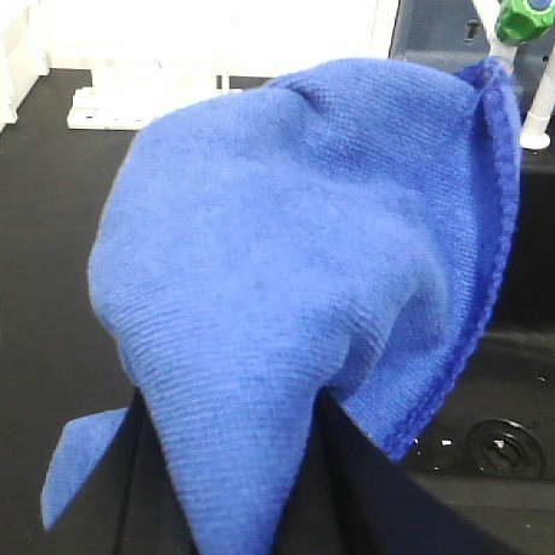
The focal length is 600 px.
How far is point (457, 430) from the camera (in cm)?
75.2
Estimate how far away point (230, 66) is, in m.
0.849
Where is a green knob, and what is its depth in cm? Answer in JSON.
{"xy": [530, 18], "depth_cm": 44.3}
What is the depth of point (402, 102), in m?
0.126
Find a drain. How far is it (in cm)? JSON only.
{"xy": [505, 447], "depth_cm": 73.2}
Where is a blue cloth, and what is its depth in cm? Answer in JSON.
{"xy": [304, 255], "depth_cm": 11.1}
